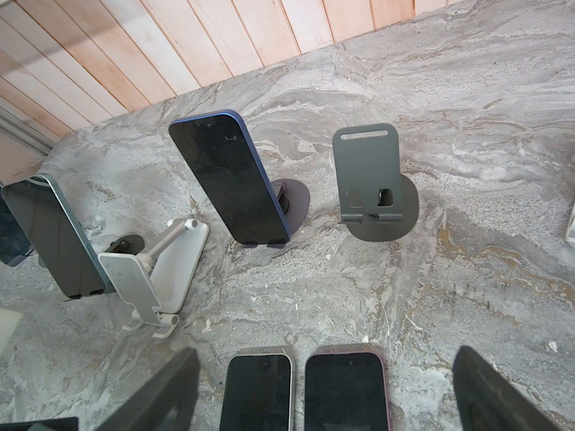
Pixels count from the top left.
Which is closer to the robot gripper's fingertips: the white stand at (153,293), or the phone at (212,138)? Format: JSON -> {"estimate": "phone"}
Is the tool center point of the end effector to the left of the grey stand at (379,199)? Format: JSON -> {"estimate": true}
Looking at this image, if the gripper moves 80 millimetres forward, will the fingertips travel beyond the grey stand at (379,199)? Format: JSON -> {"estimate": false}
